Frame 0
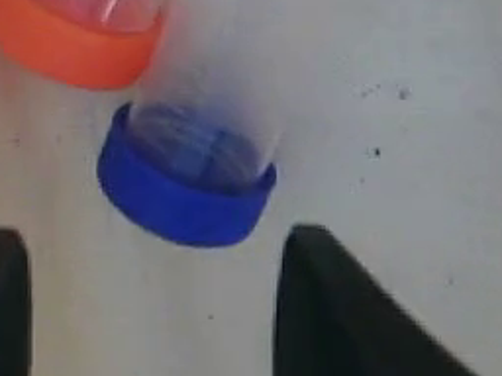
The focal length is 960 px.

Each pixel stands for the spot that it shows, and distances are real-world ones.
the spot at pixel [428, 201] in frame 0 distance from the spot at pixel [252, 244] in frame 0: 4.0cm.
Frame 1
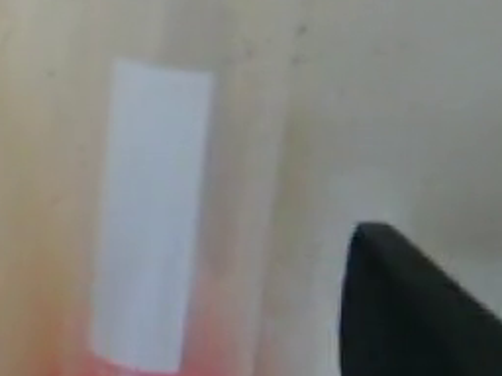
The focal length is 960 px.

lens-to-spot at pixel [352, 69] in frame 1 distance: 13.5cm.
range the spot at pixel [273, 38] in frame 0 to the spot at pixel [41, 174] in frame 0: 6.5cm.
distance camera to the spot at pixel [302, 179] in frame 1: 14.0cm.
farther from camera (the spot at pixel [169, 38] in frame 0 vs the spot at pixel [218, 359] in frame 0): The spot at pixel [218, 359] in frame 0.
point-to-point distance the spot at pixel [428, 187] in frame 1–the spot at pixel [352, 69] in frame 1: 1.9cm.
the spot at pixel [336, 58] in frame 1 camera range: 13.4cm.
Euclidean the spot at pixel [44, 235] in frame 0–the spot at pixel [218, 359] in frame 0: 5.1cm.
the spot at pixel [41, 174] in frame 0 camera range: 22.2cm.
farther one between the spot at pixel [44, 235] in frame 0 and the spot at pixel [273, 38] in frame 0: The spot at pixel [44, 235] in frame 0.
